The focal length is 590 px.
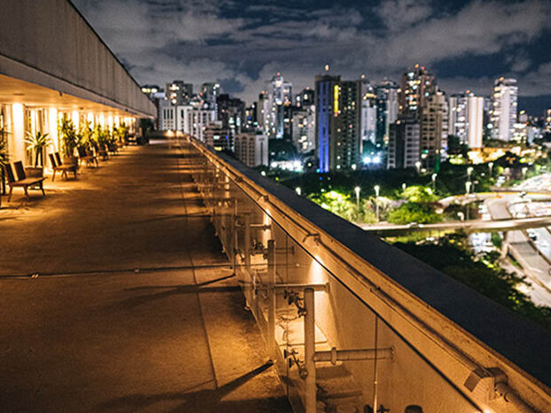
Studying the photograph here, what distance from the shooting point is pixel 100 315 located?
460 centimetres

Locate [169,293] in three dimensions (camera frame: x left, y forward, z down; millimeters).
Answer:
(928, 5190, 762)

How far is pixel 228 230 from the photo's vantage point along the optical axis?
600 centimetres

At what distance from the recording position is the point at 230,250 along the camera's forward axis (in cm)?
583

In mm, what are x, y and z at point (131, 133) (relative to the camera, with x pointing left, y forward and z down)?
(11048, 45458, -5564)

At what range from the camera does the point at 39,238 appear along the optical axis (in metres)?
7.71

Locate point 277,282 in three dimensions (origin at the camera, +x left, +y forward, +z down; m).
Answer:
(-0.01, 3.37, 0.44)

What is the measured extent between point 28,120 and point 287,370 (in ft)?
55.9

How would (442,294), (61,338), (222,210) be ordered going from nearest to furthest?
(442,294) → (61,338) → (222,210)

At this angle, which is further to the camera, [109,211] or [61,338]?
[109,211]

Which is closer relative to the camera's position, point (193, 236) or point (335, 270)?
point (335, 270)

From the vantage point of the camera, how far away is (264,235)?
13.3ft

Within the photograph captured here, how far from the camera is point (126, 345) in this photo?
3965 mm

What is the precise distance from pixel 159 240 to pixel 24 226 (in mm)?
2427

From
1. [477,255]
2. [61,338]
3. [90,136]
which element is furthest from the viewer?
[477,255]

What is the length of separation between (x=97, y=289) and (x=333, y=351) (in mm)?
3629

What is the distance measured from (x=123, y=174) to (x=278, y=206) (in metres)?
14.0

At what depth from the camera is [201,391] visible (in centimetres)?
327

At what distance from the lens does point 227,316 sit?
4.56m

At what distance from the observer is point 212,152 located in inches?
371

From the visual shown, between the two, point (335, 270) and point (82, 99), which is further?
point (82, 99)

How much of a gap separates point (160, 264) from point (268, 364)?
2860mm

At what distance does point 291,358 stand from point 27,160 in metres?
16.1
